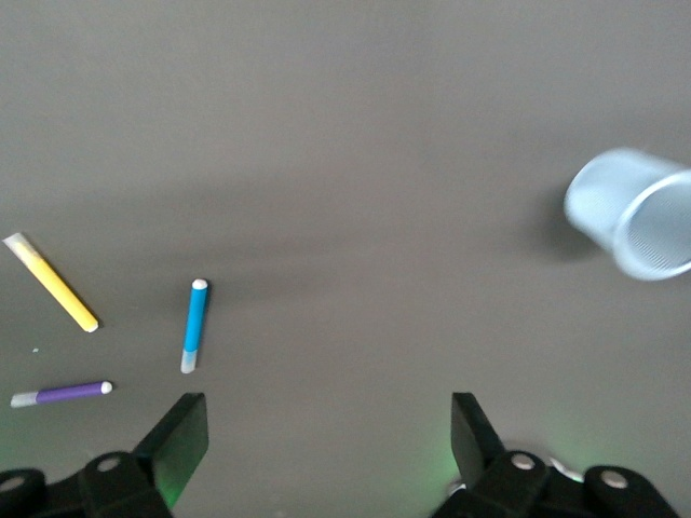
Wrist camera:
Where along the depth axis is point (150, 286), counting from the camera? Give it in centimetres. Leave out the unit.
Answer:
47.0
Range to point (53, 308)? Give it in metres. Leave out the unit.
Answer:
0.484
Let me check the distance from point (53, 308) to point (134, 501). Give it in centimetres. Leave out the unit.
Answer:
50.0
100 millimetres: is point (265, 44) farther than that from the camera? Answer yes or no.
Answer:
Yes.
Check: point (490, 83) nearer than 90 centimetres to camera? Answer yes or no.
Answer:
Yes.
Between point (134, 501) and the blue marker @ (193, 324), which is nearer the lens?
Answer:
point (134, 501)
